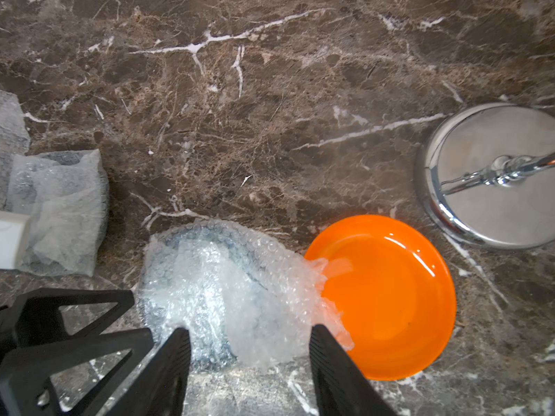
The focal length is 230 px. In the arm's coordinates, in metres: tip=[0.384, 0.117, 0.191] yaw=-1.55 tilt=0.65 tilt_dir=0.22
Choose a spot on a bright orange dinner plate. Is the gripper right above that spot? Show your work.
Bright orange dinner plate: pixel (393, 299)
Spot straight below the gripper: (273, 282)
Offset right in the image ≈ 0.130 m
Offset up in the image ≈ -0.014 m
Image right, in the arm's axes = (cos(yaw), sin(yaw)) = (cos(-1.55), sin(-1.55)) = (0.021, -1.000)
Image up, in the arm's axes = (-sin(yaw), cos(yaw)) = (1.000, 0.021)
Move = offset right × image right + offset up × image up = 0.130 × (0.021, -1.000) + (-0.014) × (1.000, 0.021) = (-0.011, -0.130) m
New position = tip + move = (0.384, 0.117) + (-0.011, -0.130) = (0.373, -0.013) m
Length of the move = √((-0.011)² + (-0.130)²) = 0.130 m
Lined up (within 0.02 m)? 0.130 ≥ 0.02, so no
